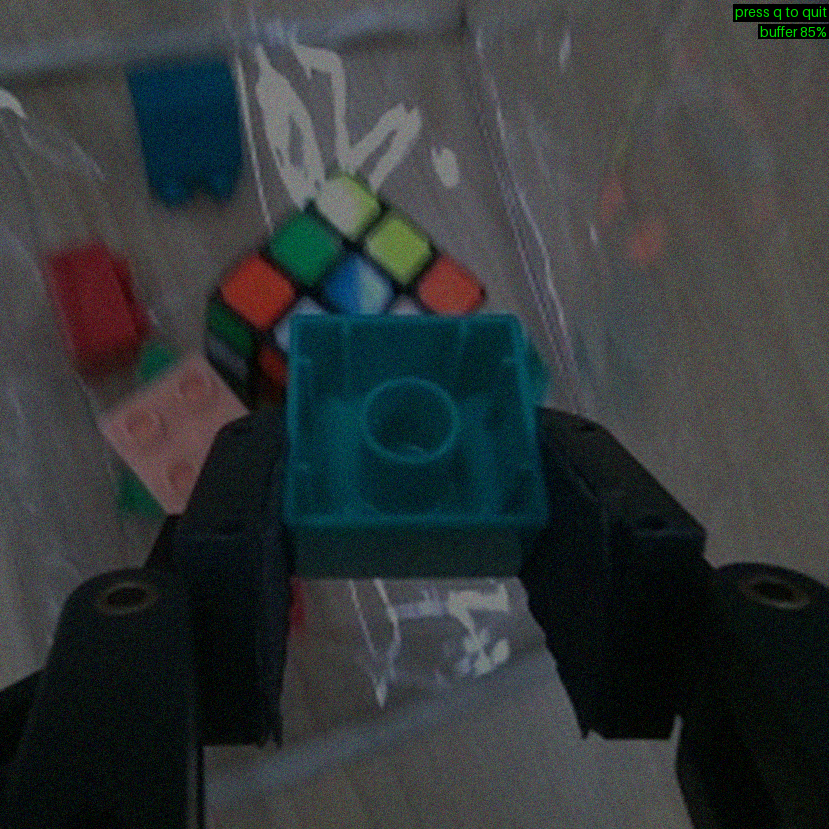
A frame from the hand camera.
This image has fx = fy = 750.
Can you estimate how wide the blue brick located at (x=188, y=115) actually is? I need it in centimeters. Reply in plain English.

That'd be about 3.2 centimetres.

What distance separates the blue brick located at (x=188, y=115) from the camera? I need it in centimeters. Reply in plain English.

Roughly 22.8 centimetres from the viewpoint.

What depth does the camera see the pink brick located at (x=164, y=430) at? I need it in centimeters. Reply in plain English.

Estimated at 18.7 centimetres.

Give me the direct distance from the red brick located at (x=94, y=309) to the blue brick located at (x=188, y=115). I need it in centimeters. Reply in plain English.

Approximately 6.8 centimetres.

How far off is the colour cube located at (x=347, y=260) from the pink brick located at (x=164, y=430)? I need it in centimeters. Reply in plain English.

About 6.6 centimetres, straight-line.

